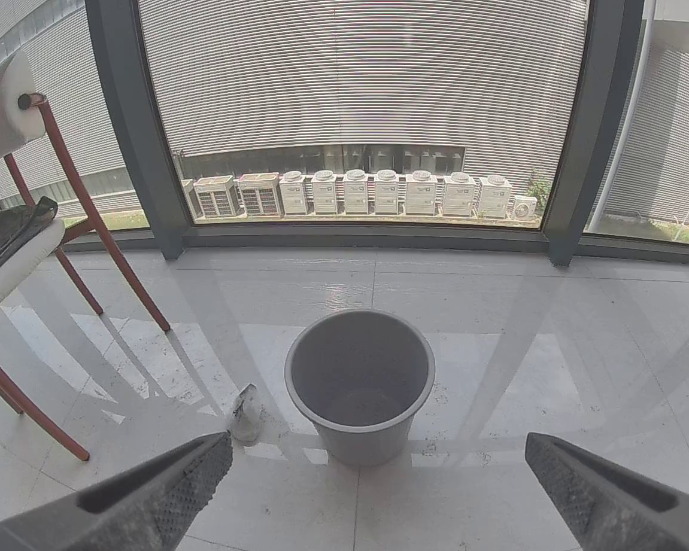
The depth of point (x=617, y=322) is 701 mm.
The distance from the camera to point (x=202, y=392) is 699 mm.
In this image, the depth of point (x=224, y=22) is roughly 745 mm.
In this image, the depth of point (x=516, y=535) is roughly 387 mm.
Seen from the camera, point (x=121, y=376) lies at a depth of 748 mm.
In camera coordinates, point (x=140, y=353) has a depth of 804 mm.
